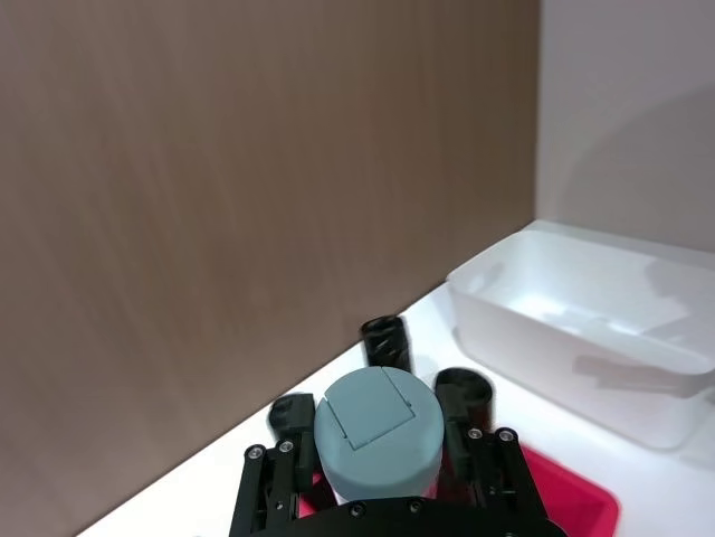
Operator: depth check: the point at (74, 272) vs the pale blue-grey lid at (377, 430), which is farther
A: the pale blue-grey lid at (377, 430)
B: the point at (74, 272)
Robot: B
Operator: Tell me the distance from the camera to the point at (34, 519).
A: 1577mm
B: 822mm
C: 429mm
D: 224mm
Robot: C
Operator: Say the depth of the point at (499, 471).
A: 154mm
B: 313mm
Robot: A
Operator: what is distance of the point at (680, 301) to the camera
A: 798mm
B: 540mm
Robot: B
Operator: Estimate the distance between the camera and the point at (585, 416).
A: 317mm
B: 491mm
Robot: B
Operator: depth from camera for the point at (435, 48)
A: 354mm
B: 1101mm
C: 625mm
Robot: C
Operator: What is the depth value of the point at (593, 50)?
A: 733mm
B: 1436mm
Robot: A
